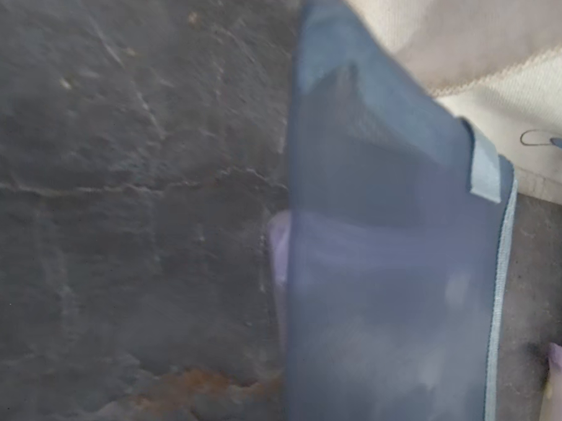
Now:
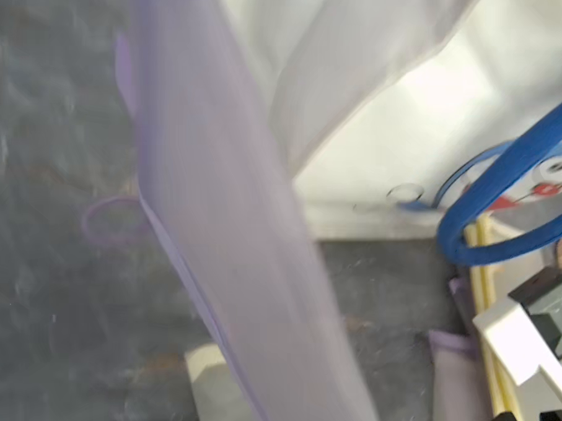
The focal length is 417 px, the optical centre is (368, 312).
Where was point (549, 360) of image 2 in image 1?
moved
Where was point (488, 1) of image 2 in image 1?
out of view
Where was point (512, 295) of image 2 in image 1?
moved
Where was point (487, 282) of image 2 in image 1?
out of view
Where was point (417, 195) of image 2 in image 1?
out of view
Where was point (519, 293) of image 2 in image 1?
moved
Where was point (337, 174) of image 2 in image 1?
out of view
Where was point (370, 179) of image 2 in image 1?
out of view
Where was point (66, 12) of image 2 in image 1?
out of view
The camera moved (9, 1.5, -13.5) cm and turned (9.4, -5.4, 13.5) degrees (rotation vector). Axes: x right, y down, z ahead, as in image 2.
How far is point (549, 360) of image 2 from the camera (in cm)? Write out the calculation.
Match in image 1: it moved, so can't triangulate
Estimated depth ≈ 17.3 cm
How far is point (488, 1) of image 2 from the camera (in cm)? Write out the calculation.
Match in image 1: out of view, so can't triangulate
Estimated depth ≈ 15.8 cm
